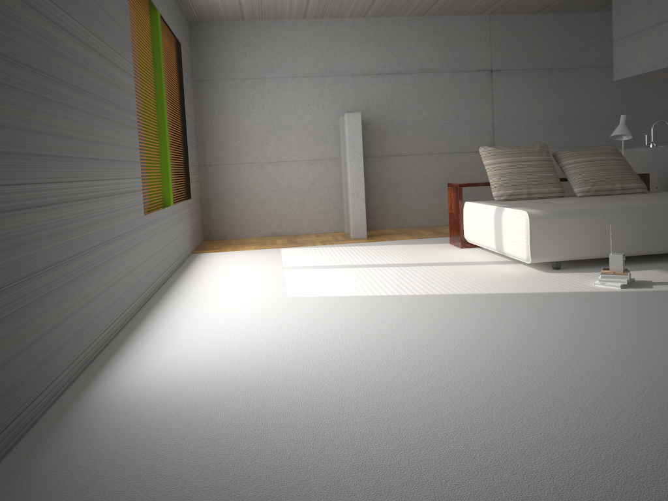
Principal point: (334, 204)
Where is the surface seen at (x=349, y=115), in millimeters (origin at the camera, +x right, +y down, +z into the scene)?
(211, -1167, 7596)

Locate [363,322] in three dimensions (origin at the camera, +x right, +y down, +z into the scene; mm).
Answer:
(180, 731, 3567)

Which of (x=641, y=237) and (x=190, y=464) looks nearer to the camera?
(x=190, y=464)

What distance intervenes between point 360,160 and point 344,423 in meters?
5.65

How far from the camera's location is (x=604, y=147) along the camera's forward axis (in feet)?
29.6

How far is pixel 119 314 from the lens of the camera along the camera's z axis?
3637 mm

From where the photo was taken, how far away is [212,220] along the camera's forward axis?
8.41 m

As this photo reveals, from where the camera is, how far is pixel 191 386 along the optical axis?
104 inches

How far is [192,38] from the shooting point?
8236 mm

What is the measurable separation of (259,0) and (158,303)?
4.51 m

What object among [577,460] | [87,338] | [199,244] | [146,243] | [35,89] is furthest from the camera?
[199,244]

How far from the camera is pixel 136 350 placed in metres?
3.23

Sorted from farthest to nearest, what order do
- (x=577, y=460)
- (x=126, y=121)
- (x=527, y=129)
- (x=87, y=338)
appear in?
(x=527, y=129) → (x=126, y=121) → (x=87, y=338) → (x=577, y=460)

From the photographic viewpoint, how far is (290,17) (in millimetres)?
8304

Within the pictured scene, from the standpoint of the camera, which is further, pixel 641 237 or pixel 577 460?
pixel 641 237

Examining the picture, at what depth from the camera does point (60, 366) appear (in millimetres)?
2611

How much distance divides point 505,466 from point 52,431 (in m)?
1.69

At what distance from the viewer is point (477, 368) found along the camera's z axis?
268cm

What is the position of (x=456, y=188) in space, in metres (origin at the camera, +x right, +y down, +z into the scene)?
(1.36, -0.17, 6.39)

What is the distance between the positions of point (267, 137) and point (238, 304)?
4.54 metres

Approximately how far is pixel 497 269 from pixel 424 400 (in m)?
2.94

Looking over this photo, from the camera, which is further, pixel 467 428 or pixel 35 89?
pixel 35 89

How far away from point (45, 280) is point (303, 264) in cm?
349
